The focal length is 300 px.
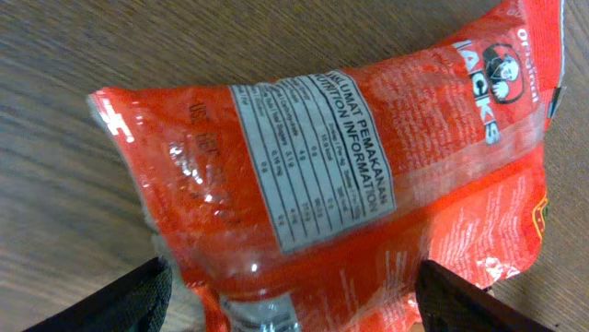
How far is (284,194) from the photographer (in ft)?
0.22

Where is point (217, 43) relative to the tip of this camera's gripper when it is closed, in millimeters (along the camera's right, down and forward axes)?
(-24, -75, 3)

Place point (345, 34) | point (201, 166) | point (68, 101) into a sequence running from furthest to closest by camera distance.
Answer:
1. point (345, 34)
2. point (68, 101)
3. point (201, 166)

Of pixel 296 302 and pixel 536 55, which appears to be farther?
pixel 536 55

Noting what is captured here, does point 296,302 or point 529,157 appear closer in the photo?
point 296,302

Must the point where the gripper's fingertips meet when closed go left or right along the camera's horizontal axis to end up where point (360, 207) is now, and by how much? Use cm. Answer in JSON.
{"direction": "right", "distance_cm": 1.7}

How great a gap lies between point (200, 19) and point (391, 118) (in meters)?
0.07

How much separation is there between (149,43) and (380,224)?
86 mm

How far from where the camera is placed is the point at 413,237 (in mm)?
81

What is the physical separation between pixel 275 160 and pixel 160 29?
0.06 metres

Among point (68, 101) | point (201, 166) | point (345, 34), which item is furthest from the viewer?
point (345, 34)

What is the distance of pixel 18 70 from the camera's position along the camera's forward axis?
0.08 m

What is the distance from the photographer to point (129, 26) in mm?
89

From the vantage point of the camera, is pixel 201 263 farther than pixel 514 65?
No

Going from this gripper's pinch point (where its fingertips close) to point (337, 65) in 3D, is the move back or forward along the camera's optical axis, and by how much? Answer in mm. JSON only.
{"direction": "forward", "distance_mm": 18}

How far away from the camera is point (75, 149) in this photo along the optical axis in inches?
3.49

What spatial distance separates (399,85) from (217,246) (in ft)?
0.20

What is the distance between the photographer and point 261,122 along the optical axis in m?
0.07

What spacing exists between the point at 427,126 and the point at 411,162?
0.01 m

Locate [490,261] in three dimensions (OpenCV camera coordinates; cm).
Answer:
(6.8, 3.3, 10.2)

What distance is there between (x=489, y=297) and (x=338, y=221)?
0.127 feet

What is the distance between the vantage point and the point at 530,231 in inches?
4.11

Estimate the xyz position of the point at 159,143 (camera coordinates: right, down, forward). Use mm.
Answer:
(-29, -5, 65)

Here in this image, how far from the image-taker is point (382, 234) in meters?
0.08

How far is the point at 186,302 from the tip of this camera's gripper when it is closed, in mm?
40

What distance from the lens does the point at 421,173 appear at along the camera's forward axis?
0.08m

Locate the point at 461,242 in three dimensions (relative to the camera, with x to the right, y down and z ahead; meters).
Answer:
(0.053, 0.024, 0.093)
